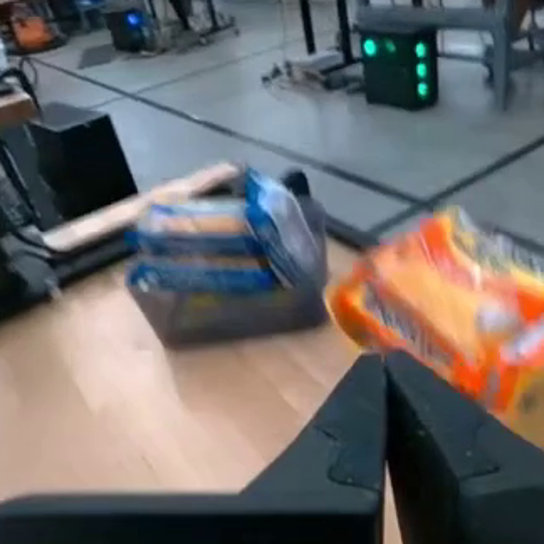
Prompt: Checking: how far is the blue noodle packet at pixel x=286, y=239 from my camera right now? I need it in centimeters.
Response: 51.3 cm

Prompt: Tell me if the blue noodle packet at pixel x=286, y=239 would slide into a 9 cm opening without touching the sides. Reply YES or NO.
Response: YES

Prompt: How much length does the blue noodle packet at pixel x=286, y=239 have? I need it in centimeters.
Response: 12.7 cm

